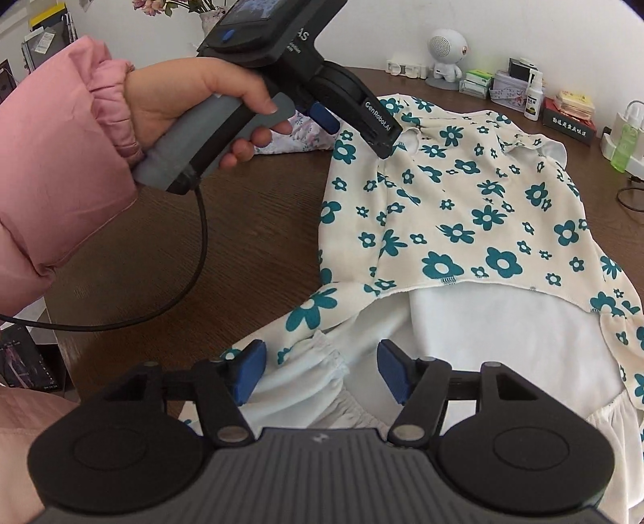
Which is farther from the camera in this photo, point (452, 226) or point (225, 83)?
point (452, 226)

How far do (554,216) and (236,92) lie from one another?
0.923ft

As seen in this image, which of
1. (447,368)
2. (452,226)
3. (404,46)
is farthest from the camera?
(404,46)

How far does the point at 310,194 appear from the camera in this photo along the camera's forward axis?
283 millimetres

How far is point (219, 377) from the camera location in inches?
3.19

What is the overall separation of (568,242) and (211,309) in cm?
30.0

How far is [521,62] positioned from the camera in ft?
1.191

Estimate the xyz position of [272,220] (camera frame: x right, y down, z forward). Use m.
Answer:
(-0.045, -0.049, 0.265)

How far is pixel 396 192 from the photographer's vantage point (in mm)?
255

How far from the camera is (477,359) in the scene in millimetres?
163

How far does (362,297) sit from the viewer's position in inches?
7.06

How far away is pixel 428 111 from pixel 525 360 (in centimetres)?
33.4

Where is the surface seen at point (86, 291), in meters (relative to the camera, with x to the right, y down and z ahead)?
(-0.243, 0.018, 0.239)

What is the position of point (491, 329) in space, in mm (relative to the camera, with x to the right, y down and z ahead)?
(111, 36, 173)

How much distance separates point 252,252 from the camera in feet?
0.795

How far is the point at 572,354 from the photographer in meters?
0.145

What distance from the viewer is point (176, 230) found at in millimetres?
275

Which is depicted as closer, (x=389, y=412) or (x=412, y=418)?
(x=412, y=418)

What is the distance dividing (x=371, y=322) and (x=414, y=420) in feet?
0.403

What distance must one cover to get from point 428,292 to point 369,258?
5.1cm

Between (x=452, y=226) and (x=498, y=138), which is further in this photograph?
(x=498, y=138)

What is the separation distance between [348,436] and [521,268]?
0.679ft

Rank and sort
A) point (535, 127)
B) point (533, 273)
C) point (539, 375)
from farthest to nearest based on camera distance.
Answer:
point (535, 127)
point (533, 273)
point (539, 375)
